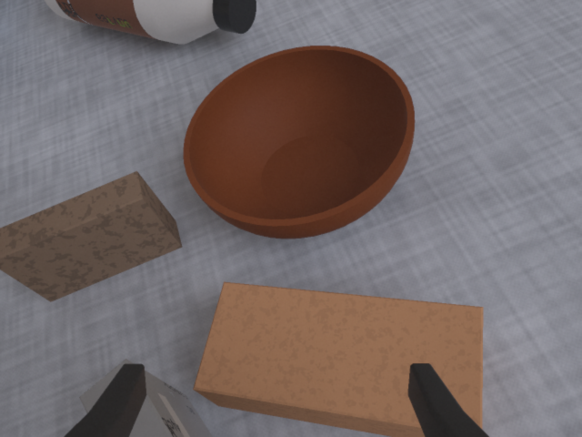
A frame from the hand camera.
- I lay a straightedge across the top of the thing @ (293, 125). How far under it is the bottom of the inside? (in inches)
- about 1.5 in
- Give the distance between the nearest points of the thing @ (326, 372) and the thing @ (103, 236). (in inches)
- about 2.1 in
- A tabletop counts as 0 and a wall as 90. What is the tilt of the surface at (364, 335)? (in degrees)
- about 0 degrees
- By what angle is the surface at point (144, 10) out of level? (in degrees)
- about 70 degrees
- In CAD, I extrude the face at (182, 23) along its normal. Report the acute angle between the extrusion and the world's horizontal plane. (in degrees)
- about 1 degree
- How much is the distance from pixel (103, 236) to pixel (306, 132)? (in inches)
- about 4.9 in
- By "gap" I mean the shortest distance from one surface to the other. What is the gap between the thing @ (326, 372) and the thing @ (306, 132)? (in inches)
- about 0.9 in
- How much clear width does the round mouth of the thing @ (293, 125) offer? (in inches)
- about 4.2 in
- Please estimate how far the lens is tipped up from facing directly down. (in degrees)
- about 35 degrees
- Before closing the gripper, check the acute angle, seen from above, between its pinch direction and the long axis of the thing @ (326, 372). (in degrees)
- about 12 degrees
